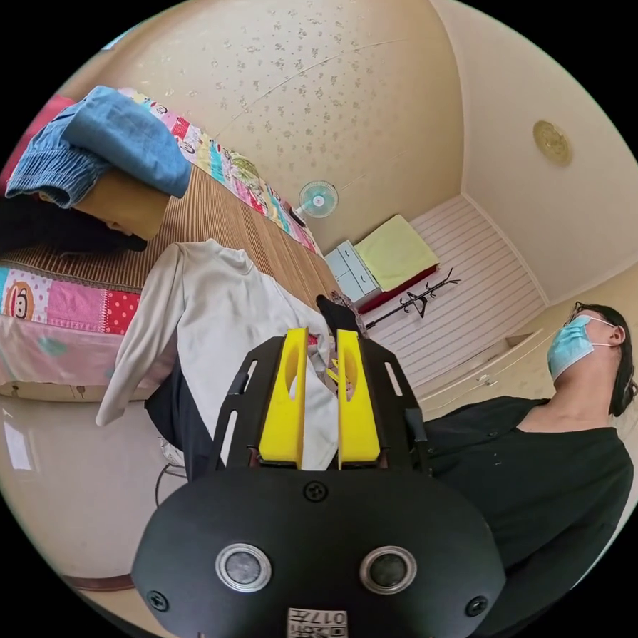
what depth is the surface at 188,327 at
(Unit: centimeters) Around 37.1 centimeters
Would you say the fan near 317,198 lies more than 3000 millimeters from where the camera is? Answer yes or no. No
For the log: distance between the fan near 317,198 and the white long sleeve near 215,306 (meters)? Around 1.844 meters
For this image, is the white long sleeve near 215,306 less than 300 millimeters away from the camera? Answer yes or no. No
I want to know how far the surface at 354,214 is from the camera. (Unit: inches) Around 100.7 inches
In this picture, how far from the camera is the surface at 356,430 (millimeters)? Around 66 millimeters
